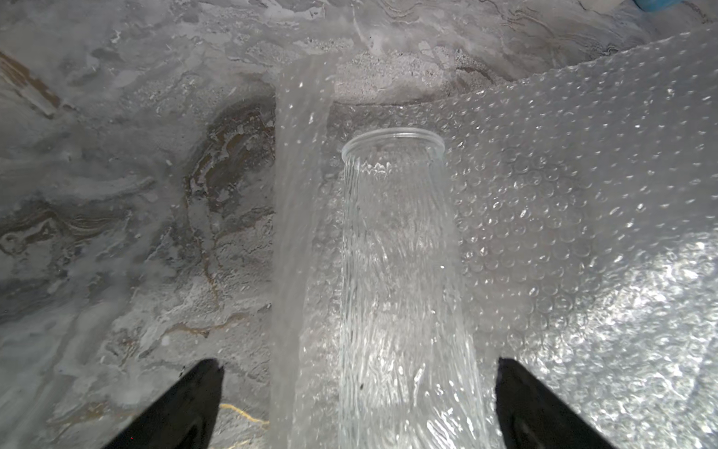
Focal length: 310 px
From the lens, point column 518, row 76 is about 11.3 in away.
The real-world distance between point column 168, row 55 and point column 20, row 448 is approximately 8.7 in.
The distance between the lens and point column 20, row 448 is 6.4 in.
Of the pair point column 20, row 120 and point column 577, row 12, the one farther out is point column 577, row 12.
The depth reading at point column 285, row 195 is 8.4 in.
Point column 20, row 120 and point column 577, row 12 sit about 19.2 in from each other.
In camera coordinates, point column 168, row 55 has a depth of 7.9 in.
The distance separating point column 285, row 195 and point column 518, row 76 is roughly 9.6 in.
